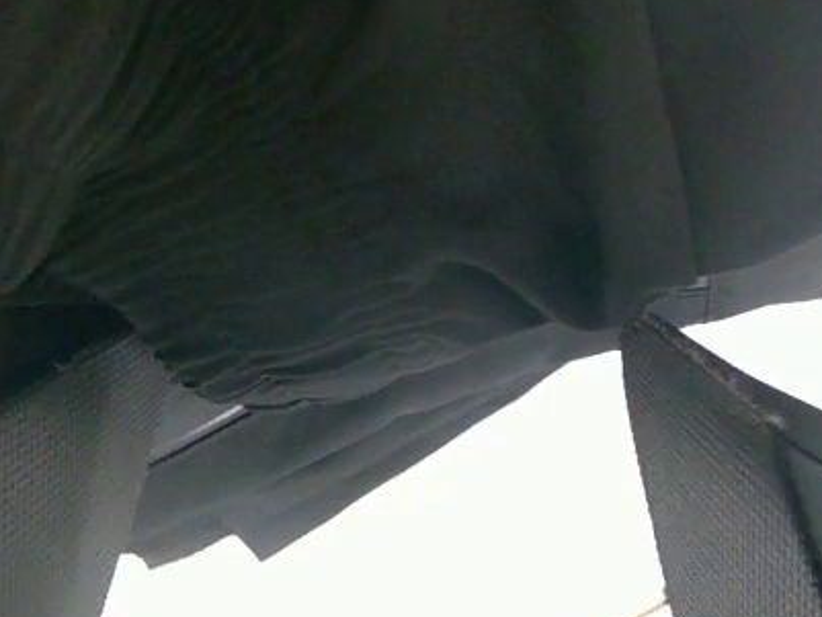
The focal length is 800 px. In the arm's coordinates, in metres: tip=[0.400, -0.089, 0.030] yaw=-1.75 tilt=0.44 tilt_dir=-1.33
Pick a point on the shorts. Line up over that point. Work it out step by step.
Shorts: at (386, 33)
Spot straight below the gripper: (391, 313)
Offset right in the picture ≈ -0.003 m
Offset up in the picture ≈ 0.061 m
Picture right, in the arm's axes = (cos(yaw), sin(yaw)) = (cos(-1.75), sin(-1.75)) = (-0.178, -0.984)
Picture up, in the arm's axes = (-sin(yaw), cos(yaw)) = (0.984, -0.178)
Move = offset right * picture right + offset up * picture up = -0.003 * (-0.178, -0.984) + 0.061 * (0.984, -0.178) = (0.061, -0.008) m
New position = tip + move = (0.400, -0.089) + (0.061, -0.008) = (0.461, -0.097) m
Length of the move = sqrt(0.061^2 + (-0.008)^2) = 0.062 m
Lined up before moving (within 0.02 m)? 0.062 >= 0.02, so no
